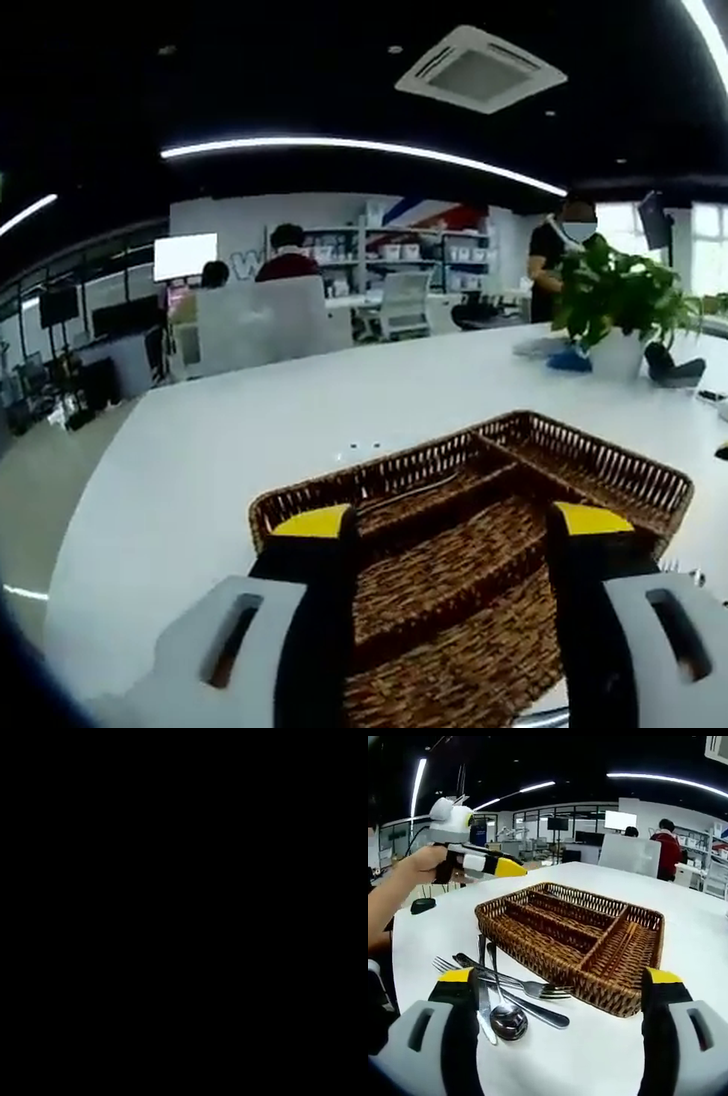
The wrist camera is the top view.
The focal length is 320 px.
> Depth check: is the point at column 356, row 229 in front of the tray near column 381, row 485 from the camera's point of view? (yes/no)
No
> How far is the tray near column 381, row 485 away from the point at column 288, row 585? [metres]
~0.262 metres
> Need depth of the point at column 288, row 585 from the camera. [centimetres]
~6.6 centimetres
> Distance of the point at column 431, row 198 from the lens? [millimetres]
~4544 millimetres
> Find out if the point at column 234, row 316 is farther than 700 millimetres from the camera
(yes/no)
Yes
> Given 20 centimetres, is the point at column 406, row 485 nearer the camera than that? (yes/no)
No
